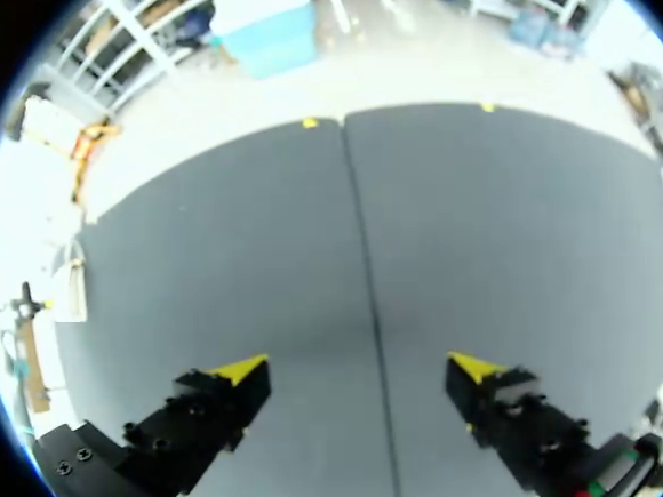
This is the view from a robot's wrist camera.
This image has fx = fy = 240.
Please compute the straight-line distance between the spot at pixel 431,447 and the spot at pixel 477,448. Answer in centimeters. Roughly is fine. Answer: 7
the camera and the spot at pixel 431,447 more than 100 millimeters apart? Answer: yes
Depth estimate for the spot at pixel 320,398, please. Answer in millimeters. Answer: 235
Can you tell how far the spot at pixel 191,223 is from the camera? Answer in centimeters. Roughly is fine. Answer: 31
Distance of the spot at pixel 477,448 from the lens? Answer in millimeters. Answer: 184
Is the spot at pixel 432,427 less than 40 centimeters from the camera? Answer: yes
